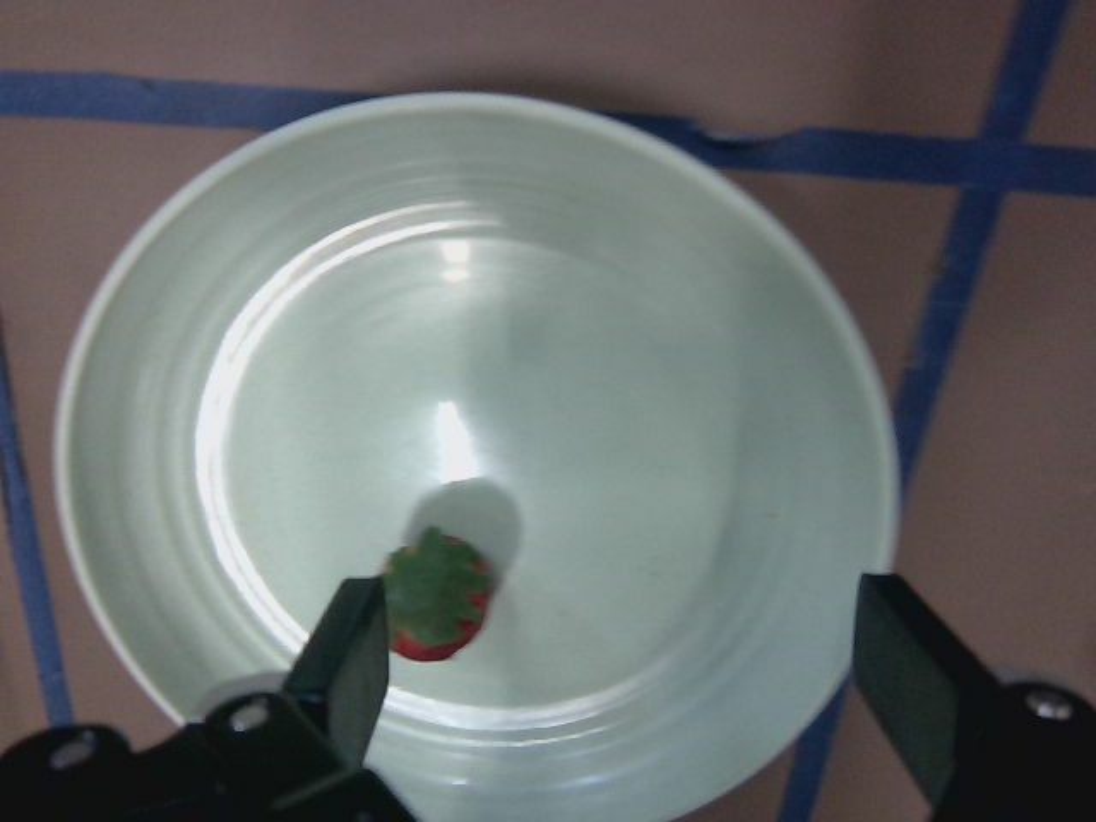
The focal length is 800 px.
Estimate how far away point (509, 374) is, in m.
0.190
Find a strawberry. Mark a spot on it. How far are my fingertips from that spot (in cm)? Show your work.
Where the fingertips would meet: pixel (619, 602), depth ≈ 15.9 cm
Strawberry: pixel (439, 586), depth ≈ 20.3 cm
Ahead = object depth − fingertip depth = 20.3 − 15.9 = 4.4 cm
Right of the fingertips ≈ -4.3 cm
Down from the fingertips ≈ 0.7 cm
Distance = √(ahead² + right² + down²) = √(4.4² + (-4.3)² + 0.7²) = 6.2 cm
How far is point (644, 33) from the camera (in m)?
0.162
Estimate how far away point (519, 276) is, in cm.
18.1
